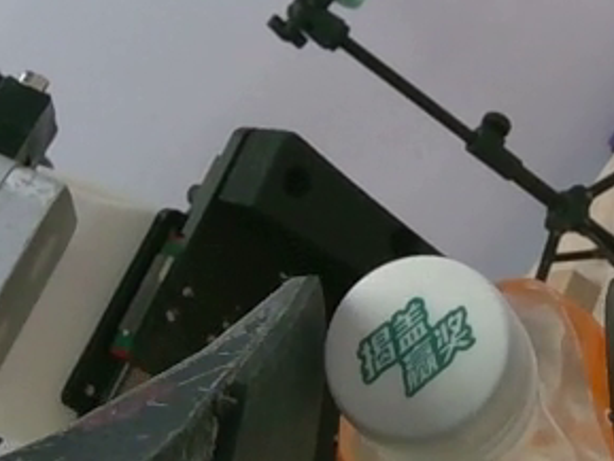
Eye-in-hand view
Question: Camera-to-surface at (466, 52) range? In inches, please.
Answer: ~31.7 inches

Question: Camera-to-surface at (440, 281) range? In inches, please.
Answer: ~5.4 inches

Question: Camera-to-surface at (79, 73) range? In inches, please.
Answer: ~30.1 inches

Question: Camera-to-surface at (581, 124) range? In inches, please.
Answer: ~32.8 inches

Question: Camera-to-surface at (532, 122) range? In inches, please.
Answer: ~32.6 inches

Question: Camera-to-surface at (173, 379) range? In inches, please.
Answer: ~4.2 inches

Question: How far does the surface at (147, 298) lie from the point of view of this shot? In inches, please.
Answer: ~8.5 inches

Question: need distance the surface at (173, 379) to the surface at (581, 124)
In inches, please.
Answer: ~30.9 inches

